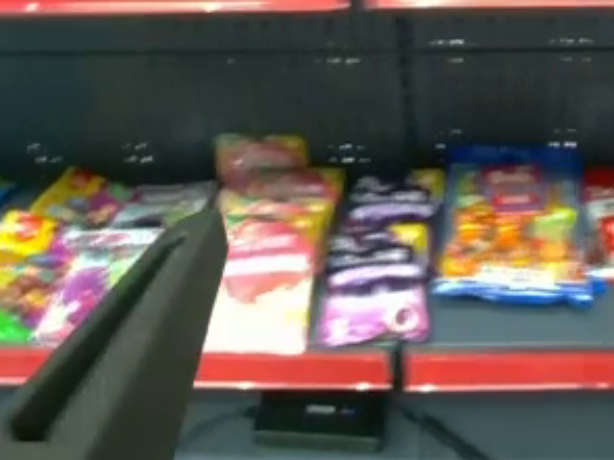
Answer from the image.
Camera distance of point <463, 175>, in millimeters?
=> Point <463, 175> appears at a camera distance of 784 mm.
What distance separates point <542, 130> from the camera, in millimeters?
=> In this image, the depth of point <542, 130> is roughly 803 mm.
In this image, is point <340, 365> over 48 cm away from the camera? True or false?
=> True
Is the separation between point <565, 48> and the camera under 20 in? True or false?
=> False
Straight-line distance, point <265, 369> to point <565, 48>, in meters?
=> The distance separating point <265, 369> and point <565, 48> is roughly 0.474 m.
